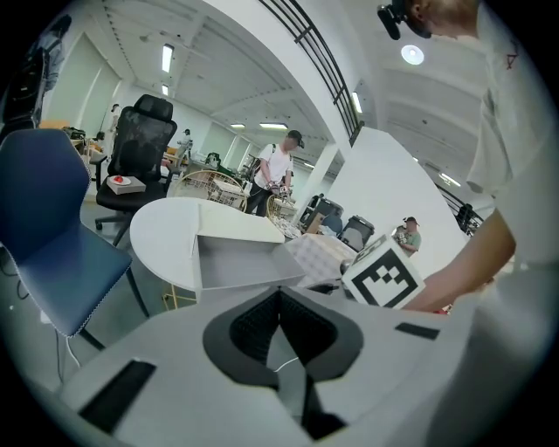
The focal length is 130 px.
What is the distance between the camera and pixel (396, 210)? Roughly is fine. approximately 2.6 m
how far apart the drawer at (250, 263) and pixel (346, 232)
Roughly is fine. approximately 2.1 m
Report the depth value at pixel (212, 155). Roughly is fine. approximately 3.5 m
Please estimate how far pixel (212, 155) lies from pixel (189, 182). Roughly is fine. approximately 1.0 m
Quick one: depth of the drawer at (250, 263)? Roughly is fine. approximately 0.3 m
